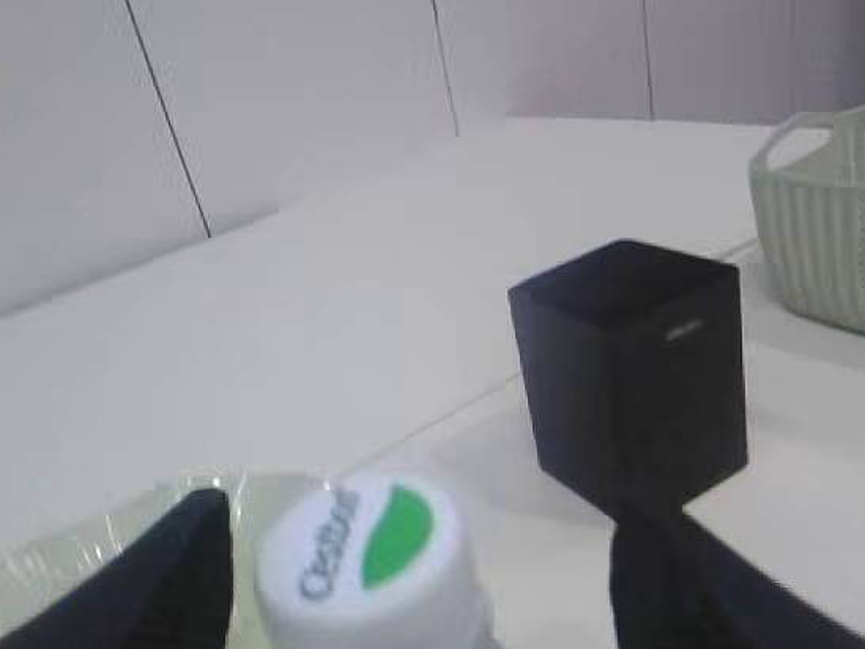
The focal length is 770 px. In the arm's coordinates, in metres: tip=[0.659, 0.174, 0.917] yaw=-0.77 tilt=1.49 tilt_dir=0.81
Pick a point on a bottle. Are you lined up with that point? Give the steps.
Bottle: at (375, 608)
Spot straight below the gripper: (419, 542)
Gap right in the image ~ -0.006 m
Gap up in the image ~ -0.017 m
Image right, in the arm's axes = (cos(yaw), sin(yaw)) = (cos(-0.77), sin(-0.77)) = (0.718, -0.696)
Image up, in the arm's axes = (-sin(yaw), cos(yaw)) = (0.696, 0.718)
Move = gap right * image right + gap up * image up = -0.006 * (0.718, -0.696) + (-0.017) * (0.696, 0.718) = (-0.016, -0.008) m
New position = tip + move = (0.659, 0.174) + (-0.016, -0.008) = (0.643, 0.166) m
Length of the move = sqrt((-0.016)**2 + (-0.008)**2) = 0.018 m
Lined up (within 0.02 m)? 0.018 < 0.02, so yes
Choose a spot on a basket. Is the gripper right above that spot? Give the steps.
Basket: at (831, 207)
Spot straight below the gripper: (419, 542)
Gap right in the image ~ 0.213 m
Gap up in the image ~ 0.314 m
Image right, in the arm's axes = (cos(yaw), sin(yaw)) = (cos(-0.77), sin(-0.77)) = (0.718, -0.696)
Image up, in the arm's axes = (-sin(yaw), cos(yaw)) = (0.696, 0.718)
Move = gap right * image right + gap up * image up = 0.213 * (0.718, -0.696) + 0.314 * (0.696, 0.718) = (0.371, 0.077) m
New position = tip + move = (0.659, 0.174) + (0.371, 0.077) = (1.030, 0.251) m
Length of the move = sqrt(0.371**2 + 0.077**2) = 0.379 m
Lined up (within 0.02 m)? 0.379 >= 0.02, so no
